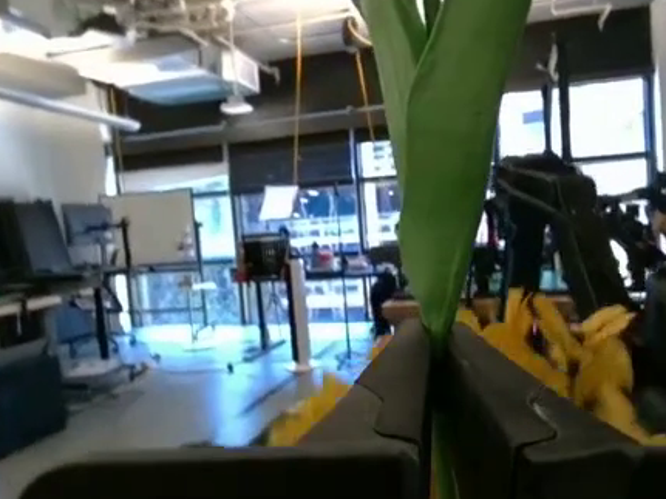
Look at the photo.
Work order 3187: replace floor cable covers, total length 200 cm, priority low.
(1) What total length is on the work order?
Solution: The work order gives a total length of 200 cm.
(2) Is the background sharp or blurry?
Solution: The background is somewhat blurry.
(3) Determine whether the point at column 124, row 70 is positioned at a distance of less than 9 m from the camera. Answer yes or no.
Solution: yes
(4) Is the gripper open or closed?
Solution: Closed on a green stem
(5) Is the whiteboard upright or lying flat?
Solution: The whiteboard is standing upright.
